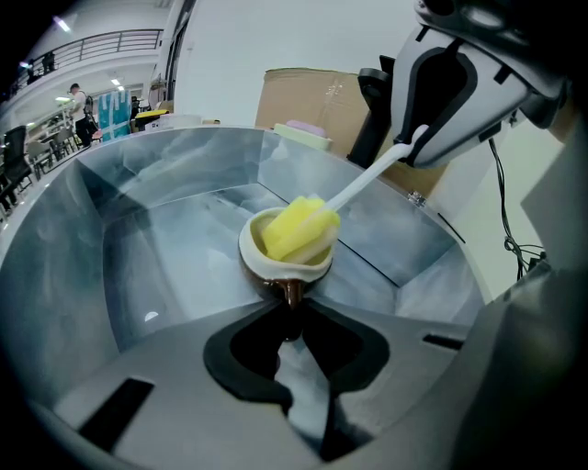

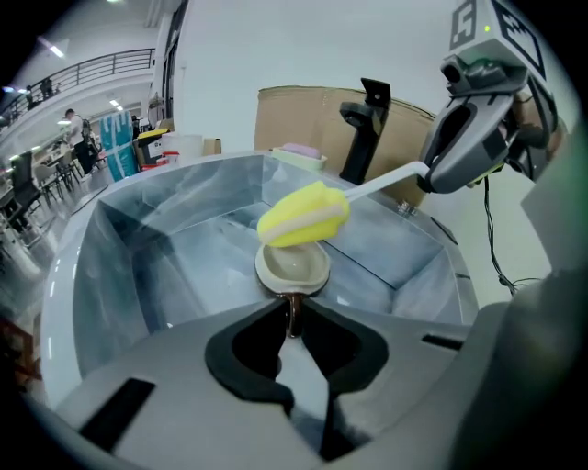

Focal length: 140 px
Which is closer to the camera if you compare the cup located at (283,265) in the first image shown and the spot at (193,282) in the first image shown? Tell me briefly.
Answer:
Going with the cup located at (283,265) in the first image shown.
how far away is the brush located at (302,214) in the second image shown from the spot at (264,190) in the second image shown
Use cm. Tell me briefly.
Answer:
Estimated: 28.0cm.
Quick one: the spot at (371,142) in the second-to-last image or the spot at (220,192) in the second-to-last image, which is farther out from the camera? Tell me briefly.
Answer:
The spot at (220,192) in the second-to-last image.
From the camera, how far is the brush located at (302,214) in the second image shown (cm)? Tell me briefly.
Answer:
It's about 12.8cm away.
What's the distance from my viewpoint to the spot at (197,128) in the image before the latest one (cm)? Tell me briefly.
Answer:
16.4cm from the camera.
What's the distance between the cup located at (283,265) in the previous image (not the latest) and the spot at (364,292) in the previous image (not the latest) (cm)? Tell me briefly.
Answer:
Estimated: 15.8cm.
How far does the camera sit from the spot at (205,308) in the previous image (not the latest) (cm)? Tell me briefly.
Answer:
The camera is 11.7cm from the spot at (205,308) in the previous image (not the latest).
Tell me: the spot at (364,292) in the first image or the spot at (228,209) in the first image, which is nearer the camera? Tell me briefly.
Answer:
The spot at (364,292) in the first image, it seems.
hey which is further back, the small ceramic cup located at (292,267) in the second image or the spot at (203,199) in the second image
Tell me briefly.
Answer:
The more distant is the spot at (203,199) in the second image.
